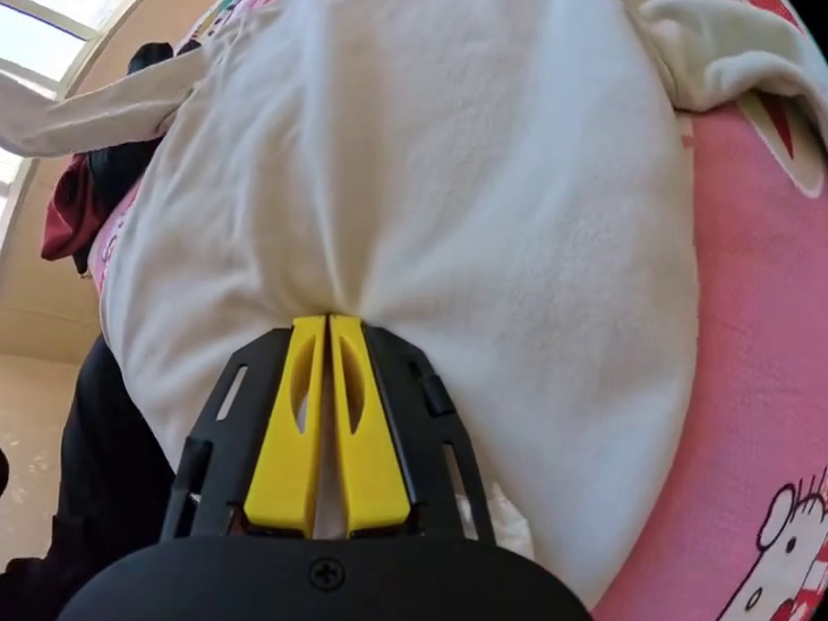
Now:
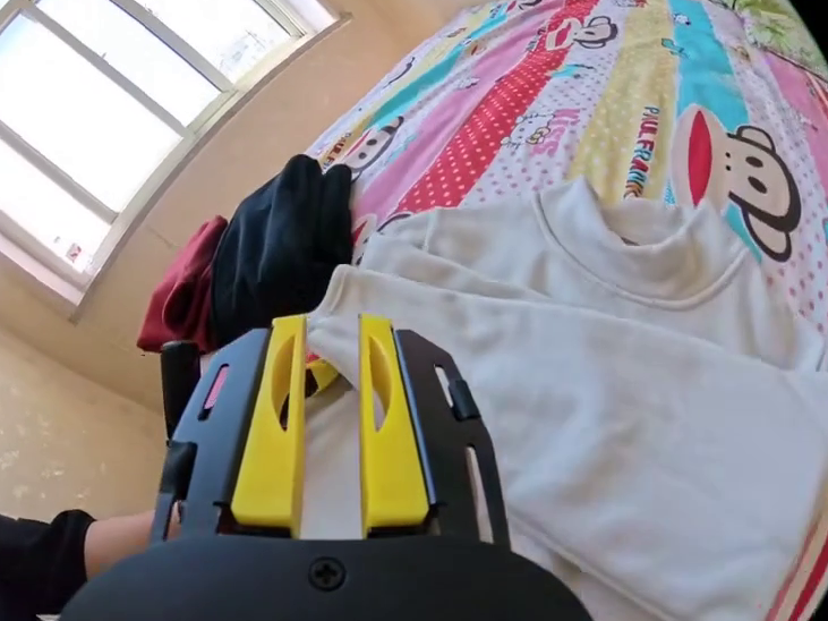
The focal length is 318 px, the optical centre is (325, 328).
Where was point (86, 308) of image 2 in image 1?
[2, 283]
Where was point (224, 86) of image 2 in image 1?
[89, 36]
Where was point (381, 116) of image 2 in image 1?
[226, 2]
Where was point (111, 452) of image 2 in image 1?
[61, 415]
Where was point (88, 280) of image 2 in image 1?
out of view
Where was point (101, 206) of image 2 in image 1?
out of view
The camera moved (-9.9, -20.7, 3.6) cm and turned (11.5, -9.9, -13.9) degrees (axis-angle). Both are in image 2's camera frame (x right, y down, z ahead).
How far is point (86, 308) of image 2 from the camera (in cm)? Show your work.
Match in image 1: (2, 283)
Lens distortion: too large to triangulate
Depth ~ 121.0 cm
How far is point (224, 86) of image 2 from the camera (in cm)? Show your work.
Match in image 1: (89, 36)
Lens distortion: too large to triangulate
Depth ~ 119.8 cm
